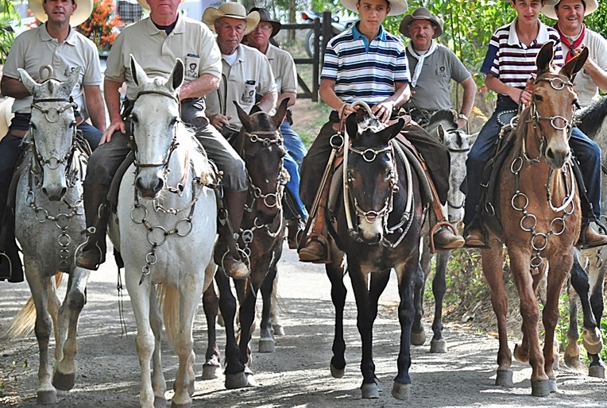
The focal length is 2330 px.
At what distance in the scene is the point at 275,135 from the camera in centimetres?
1922

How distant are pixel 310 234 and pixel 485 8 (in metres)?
9.88

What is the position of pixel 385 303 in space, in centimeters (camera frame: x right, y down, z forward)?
(109, 132, 3093)

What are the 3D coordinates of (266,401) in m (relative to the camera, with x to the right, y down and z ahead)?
(-0.28, 1.51, 17.83)

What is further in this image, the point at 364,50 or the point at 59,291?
the point at 59,291

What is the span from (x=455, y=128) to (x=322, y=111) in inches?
1382

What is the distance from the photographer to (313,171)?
19424 mm

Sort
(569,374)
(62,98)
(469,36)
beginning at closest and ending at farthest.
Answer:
(62,98)
(569,374)
(469,36)

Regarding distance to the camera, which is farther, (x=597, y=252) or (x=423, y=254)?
(x=423, y=254)

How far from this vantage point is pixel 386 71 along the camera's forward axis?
19523 mm

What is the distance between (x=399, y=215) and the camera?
18.0m

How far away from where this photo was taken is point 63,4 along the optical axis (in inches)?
759

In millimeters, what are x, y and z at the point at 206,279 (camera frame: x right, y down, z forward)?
(-752, 584, 18137)

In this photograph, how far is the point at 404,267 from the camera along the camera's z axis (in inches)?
723

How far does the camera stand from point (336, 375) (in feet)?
63.9

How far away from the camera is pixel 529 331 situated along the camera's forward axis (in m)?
18.3

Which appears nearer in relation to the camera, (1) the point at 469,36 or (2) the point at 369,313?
(2) the point at 369,313

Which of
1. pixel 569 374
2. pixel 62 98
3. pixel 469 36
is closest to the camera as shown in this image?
pixel 62 98

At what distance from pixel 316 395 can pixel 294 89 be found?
666 centimetres

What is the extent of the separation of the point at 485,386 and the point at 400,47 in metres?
2.99

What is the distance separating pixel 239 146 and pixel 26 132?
1.79 m

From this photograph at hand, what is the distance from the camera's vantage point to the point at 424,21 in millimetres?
24622

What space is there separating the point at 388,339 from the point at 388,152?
21.3 ft
